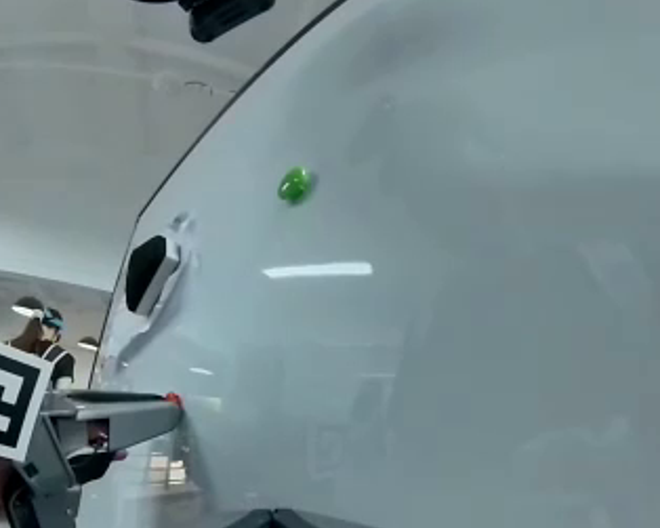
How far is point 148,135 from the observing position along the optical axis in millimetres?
2882

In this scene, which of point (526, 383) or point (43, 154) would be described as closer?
point (526, 383)

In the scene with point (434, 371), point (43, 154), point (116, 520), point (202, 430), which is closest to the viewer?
point (434, 371)

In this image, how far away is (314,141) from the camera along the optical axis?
273 mm

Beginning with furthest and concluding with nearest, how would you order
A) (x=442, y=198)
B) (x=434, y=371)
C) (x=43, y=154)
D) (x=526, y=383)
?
(x=43, y=154)
(x=442, y=198)
(x=434, y=371)
(x=526, y=383)

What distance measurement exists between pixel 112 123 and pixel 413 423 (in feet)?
12.00

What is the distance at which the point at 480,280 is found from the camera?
128 mm

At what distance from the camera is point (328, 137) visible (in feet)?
0.85

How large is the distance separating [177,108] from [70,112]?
113.5cm

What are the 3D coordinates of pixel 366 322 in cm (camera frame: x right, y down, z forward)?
(1.8, 2.8, 15.5)

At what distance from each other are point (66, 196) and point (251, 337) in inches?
152.30

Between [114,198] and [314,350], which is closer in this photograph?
[314,350]

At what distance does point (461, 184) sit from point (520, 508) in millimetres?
138

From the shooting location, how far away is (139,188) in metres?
3.25

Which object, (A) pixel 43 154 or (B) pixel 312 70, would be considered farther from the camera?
(A) pixel 43 154

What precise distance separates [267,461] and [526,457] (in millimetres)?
131

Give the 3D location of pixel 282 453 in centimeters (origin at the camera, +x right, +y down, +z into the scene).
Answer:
(-2.4, 10.1, 14.9)

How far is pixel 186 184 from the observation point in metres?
0.54

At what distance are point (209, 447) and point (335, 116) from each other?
280 millimetres

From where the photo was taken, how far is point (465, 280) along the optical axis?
133 millimetres

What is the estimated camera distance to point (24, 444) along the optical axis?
0.357 ft

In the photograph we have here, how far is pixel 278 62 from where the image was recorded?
0.47 metres

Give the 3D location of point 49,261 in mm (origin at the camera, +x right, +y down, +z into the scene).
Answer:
(-2820, -194, 2551)
